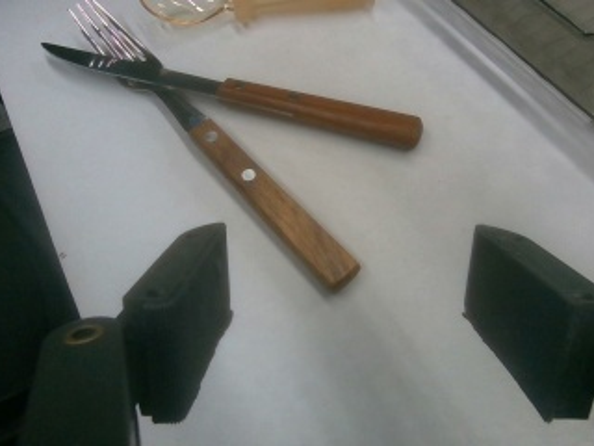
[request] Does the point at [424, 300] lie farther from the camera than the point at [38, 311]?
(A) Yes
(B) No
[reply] B
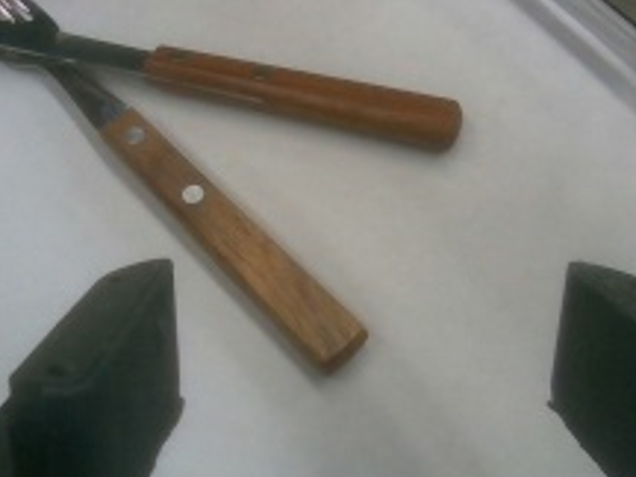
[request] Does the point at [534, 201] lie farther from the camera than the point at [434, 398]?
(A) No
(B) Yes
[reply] B
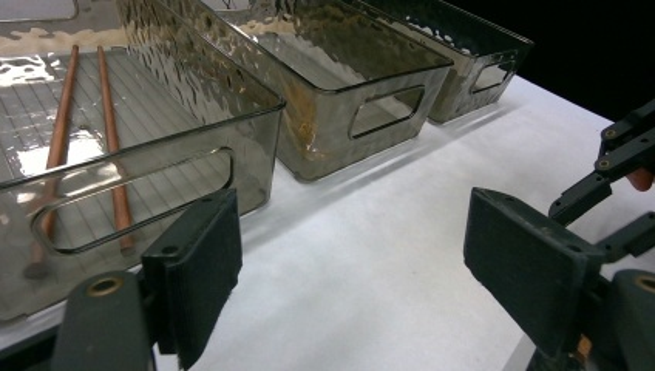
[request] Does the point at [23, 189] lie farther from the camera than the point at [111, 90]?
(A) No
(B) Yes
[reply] A
